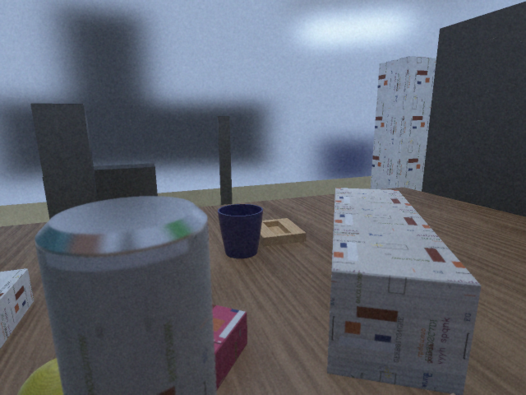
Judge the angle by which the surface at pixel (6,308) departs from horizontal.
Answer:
Around 90 degrees.
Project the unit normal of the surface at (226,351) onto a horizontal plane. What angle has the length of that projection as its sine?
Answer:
Around 90 degrees.
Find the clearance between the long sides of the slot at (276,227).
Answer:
Around 24mm.
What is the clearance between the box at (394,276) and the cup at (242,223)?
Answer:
Around 86mm.
